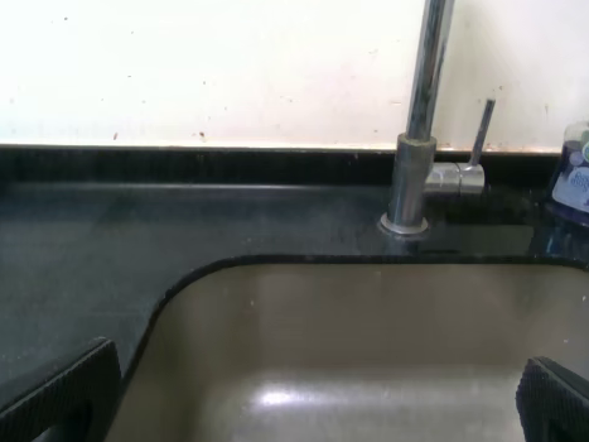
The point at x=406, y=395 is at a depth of 458 millimeters.
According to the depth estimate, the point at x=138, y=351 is 294 millimeters from the camera.
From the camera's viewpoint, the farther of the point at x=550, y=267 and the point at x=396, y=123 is the point at x=396, y=123.
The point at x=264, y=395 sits 456 millimeters from the camera.
